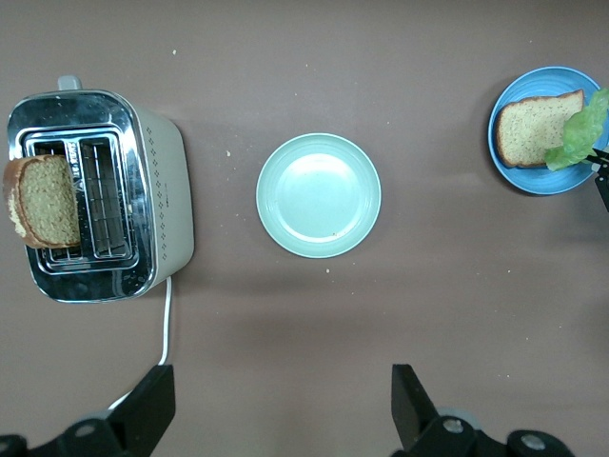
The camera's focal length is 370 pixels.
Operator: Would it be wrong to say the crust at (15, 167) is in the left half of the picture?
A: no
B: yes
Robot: A
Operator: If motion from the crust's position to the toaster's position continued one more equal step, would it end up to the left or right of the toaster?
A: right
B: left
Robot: A
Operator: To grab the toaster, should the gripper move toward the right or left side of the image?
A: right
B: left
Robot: B
